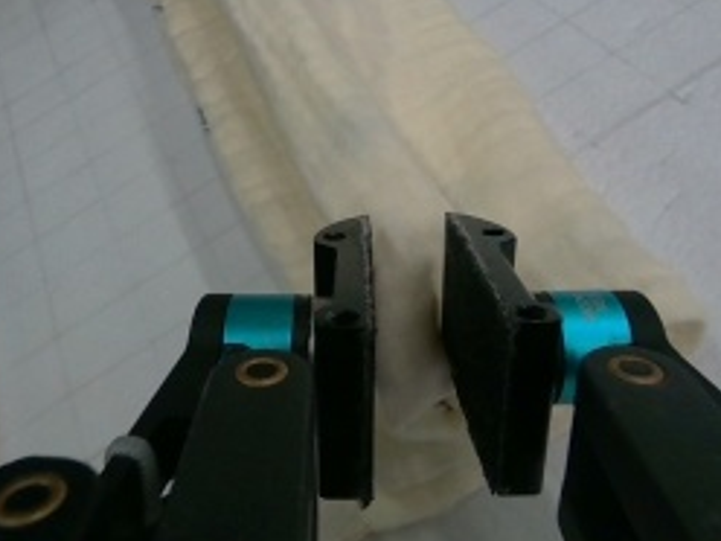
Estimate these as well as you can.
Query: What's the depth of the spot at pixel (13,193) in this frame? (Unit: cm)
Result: 20.8 cm
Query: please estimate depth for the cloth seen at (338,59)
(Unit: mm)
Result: 171 mm
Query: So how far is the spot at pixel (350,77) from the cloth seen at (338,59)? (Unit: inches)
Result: 0.4 in
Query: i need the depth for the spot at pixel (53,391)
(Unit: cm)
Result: 16.0 cm
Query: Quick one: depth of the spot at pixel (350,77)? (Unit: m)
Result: 0.165 m
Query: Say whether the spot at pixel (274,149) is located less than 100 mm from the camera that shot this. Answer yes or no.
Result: no
